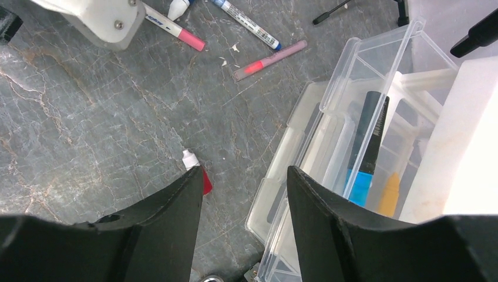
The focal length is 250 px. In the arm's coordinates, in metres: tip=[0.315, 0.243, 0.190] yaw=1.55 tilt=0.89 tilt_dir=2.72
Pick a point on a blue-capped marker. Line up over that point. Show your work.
Blue-capped marker: pixel (265, 38)
Where the gripper would land: (182, 144)
Offset right in the image ≈ 0.106 m
Offset up in the image ≈ 0.136 m
Image right, in the arm's axes = (cos(yaw), sin(yaw)) = (cos(1.55), sin(1.55)) = (0.021, 1.000)
Image up, in the arm's axes = (-sin(yaw), cos(yaw)) = (-1.000, 0.021)
Move = offset right × image right + offset up × image up = 0.106 × (0.021, 1.000) + 0.136 × (-1.000, 0.021) = (-0.134, 0.109) m
Goal = tip + move = (0.315, 0.243) + (-0.134, 0.109) = (0.181, 0.352) m
Length of the move = √((-0.134)² + 0.109²) = 0.173 m
Lined up before moving (within 0.02 m)? 0.173 ≥ 0.02, so no
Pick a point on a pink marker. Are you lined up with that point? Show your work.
Pink marker: pixel (248, 70)
Where the gripper would land: (182, 144)
Offset right in the image ≈ 0.082 m
Offset up in the image ≈ 0.093 m
Image right, in the arm's axes = (cos(yaw), sin(yaw)) = (cos(1.55), sin(1.55)) = (0.021, 1.000)
Image up, in the arm's axes = (-sin(yaw), cos(yaw)) = (-1.000, 0.021)
Move = offset right × image right + offset up × image up = 0.082 × (0.021, 1.000) + 0.093 × (-1.000, 0.021) = (-0.091, 0.084) m
Goal = tip + move = (0.315, 0.243) + (-0.091, 0.084) = (0.224, 0.327) m
Length of the move = √((-0.091)² + 0.084²) = 0.124 m
Lined up (within 0.02 m)? 0.124 ≥ 0.02, so no
